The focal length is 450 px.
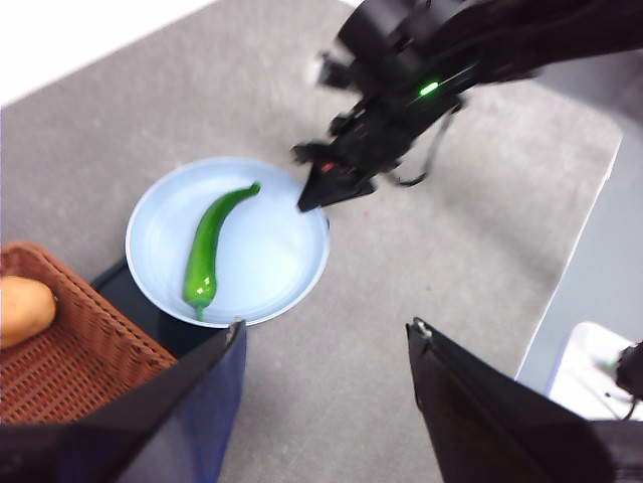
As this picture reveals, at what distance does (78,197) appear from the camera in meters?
0.586

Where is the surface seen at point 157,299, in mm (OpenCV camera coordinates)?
(-173, 57, 460)

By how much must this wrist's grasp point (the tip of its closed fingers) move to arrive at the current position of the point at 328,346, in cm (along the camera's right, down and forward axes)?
(-0.1, 8.7, 36.5)

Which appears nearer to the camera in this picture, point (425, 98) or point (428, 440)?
point (425, 98)

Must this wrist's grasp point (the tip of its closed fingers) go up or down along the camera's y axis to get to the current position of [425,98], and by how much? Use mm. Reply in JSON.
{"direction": "up", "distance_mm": 148}

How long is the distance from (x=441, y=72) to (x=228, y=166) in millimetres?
302

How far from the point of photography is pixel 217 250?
21.28 inches

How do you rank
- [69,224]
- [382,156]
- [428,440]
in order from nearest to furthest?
1. [382,156]
2. [428,440]
3. [69,224]

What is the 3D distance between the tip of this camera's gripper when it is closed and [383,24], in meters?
0.304

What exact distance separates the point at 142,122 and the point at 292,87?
249 millimetres

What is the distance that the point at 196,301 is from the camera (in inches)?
18.46

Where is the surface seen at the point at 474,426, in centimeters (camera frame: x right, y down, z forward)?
(2.8, 3.5, 8.7)

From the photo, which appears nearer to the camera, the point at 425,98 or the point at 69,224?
the point at 425,98

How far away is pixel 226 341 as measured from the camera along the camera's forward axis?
0.114m

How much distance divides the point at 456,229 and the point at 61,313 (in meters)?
0.478

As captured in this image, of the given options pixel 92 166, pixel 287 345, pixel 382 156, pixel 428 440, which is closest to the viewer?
pixel 382 156

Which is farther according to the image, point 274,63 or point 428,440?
point 274,63

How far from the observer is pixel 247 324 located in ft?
1.531

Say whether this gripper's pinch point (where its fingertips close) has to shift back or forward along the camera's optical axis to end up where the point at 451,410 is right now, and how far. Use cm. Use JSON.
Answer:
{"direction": "back", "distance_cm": 3.6}

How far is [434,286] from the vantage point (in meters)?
0.562

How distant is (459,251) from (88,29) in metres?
0.663

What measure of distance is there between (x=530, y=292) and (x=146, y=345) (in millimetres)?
446

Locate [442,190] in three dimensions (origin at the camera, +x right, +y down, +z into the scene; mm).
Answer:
(165, -75, 663)

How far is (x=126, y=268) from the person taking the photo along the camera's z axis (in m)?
0.524

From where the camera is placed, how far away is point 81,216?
56.9 centimetres

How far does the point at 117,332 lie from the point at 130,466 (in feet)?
1.298

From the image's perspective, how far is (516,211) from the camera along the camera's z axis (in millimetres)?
651
